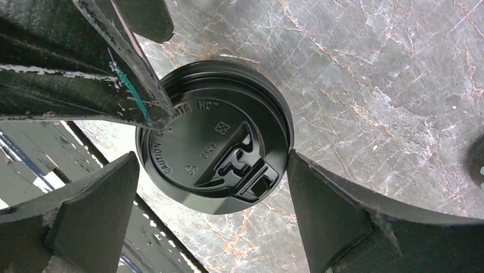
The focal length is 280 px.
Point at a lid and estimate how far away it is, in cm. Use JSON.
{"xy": [213, 159], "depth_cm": 14.7}
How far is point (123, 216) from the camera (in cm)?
12.4
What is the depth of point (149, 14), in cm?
14.8
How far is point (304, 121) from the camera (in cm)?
25.8
